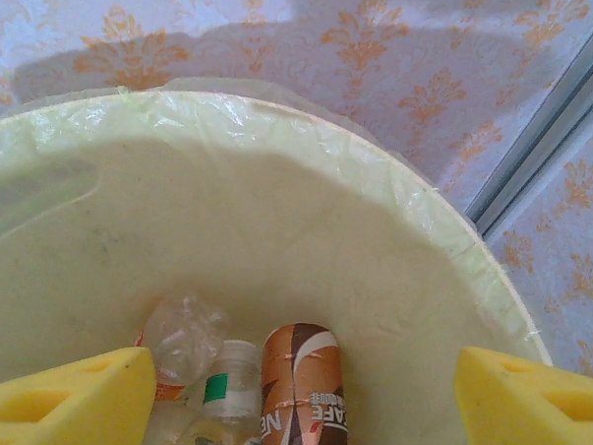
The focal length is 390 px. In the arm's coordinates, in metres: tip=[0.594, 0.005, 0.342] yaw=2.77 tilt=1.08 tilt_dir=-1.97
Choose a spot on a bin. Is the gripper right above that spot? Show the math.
Bin: at (126, 198)
Spot straight below the gripper: (293, 443)
Gap right in the picture ≈ -0.099 m
Gap up in the picture ≈ 0.113 m
Picture right, in the arm's axes = (cos(yaw), sin(yaw)) = (cos(2.77), sin(2.77)) = (-0.932, 0.363)
Picture up, in the arm's axes = (-sin(yaw), cos(yaw)) = (-0.363, -0.932)
Move = gap right × picture right + gap up × picture up = -0.099 × (-0.932, 0.363) + 0.113 × (-0.363, -0.932) = (0.051, -0.141) m
Target = tip + move = (0.594, 0.005) + (0.051, -0.141) = (0.645, -0.136) m
Length of the move = √(0.051² + (-0.141)²) = 0.150 m
Lined up (within 0.02 m)? 0.150 ≥ 0.02, so no
